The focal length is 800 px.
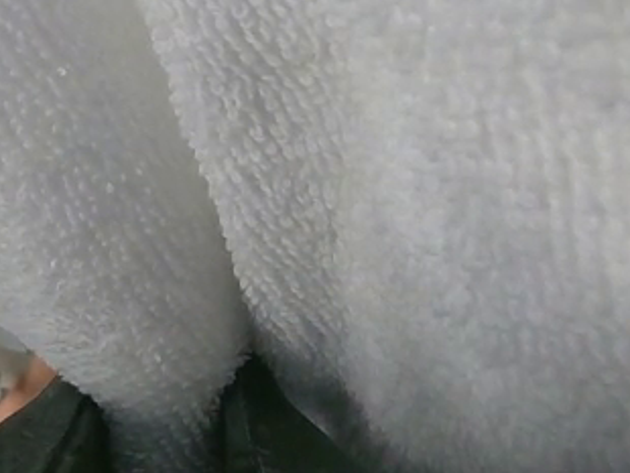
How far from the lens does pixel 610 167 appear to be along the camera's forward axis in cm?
6.9

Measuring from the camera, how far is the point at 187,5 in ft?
0.298

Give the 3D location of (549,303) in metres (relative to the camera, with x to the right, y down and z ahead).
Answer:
(0.022, 0.006, 0.080)

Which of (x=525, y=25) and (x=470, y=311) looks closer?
(x=525, y=25)

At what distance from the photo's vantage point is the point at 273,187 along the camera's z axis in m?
0.103

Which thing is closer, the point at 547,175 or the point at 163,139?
the point at 547,175

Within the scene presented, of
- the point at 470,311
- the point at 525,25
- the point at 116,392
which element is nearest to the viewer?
the point at 525,25

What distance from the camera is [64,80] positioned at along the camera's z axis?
0.092 meters

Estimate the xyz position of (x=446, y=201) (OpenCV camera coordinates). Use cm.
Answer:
(1.3, -0.3, 8.5)

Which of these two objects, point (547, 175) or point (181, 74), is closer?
point (547, 175)

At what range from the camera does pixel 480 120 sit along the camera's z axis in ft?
0.252

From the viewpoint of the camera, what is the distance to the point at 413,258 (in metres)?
0.092

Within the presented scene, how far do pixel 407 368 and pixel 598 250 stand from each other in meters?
0.036

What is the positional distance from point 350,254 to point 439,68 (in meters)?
0.033

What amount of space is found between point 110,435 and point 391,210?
58 millimetres

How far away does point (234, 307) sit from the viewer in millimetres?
120

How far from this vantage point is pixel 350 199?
99mm

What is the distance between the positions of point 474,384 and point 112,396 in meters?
0.053

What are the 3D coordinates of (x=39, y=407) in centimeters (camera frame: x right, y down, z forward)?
(-3.6, 2.2, 10.0)

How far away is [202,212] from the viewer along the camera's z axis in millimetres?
109

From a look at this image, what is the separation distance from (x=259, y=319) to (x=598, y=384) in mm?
54

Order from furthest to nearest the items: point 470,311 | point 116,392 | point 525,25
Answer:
point 116,392 > point 470,311 > point 525,25

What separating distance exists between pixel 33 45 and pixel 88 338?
0.135 ft
